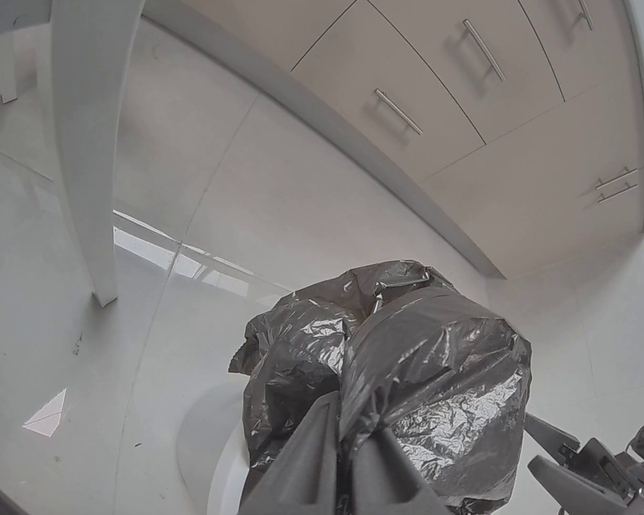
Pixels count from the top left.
Of pixel (343, 146) and pixel (332, 243), the shallower in depth is pixel (332, 243).
From where the picture was taken, pixel (156, 358) is about 312 mm away.
The depth of pixel (166, 460) is 267 mm.
The range from the camera to pixel (491, 179) is 673 mm.
